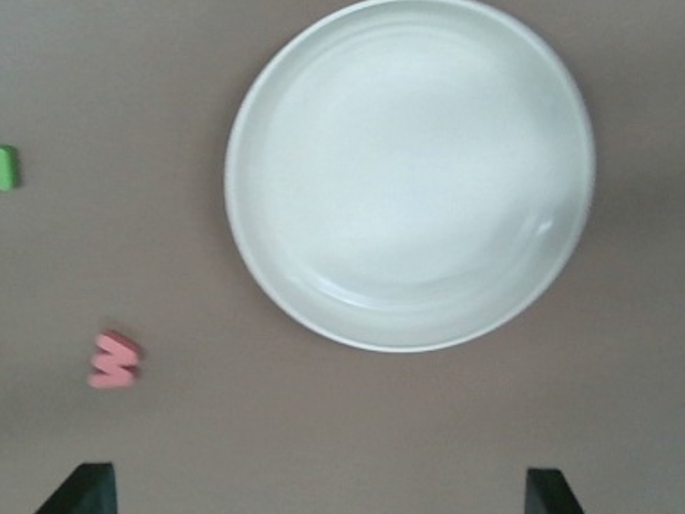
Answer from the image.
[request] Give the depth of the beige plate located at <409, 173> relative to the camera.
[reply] roughly 0.391 metres
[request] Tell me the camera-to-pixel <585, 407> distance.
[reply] roughly 0.455 metres
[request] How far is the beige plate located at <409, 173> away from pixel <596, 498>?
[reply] roughly 0.273 metres
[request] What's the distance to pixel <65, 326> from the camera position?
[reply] roughly 0.419 metres
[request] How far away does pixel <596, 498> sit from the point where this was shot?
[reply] roughly 0.482 metres
